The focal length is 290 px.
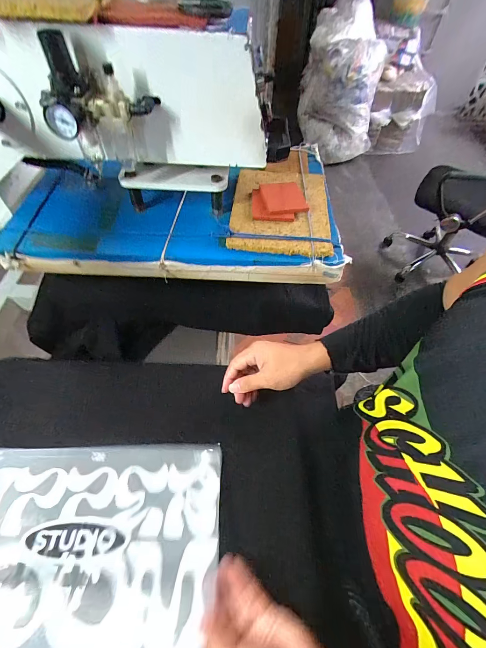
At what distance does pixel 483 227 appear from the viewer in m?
1.474

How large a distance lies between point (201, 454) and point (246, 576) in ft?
0.479

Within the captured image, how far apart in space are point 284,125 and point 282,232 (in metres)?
0.219

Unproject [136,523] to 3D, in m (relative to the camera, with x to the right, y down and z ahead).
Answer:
(-0.135, 0.253, 0.371)

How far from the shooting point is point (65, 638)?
0.314m

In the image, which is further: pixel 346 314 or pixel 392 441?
pixel 346 314

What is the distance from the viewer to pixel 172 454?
420 millimetres

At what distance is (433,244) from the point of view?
2030mm

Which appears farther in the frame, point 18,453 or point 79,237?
point 79,237

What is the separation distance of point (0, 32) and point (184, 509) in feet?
2.092

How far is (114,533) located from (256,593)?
184 millimetres

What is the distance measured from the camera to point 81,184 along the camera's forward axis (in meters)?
0.583

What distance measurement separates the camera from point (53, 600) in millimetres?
332

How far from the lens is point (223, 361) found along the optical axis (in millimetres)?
632

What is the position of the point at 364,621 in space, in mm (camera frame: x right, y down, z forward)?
(127, 311, 307)

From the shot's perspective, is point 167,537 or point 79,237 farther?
point 79,237

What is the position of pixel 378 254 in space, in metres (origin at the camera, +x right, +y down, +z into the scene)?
(0.964, -0.498, 2.091)

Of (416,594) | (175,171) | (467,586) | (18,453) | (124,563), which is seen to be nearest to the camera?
(467,586)

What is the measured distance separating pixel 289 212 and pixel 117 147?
30.0cm

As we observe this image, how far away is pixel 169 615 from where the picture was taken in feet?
1.033

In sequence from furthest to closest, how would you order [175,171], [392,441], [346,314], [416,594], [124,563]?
1. [346,314]
2. [175,171]
3. [124,563]
4. [392,441]
5. [416,594]

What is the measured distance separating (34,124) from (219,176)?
286 mm

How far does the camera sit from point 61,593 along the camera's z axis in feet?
1.100
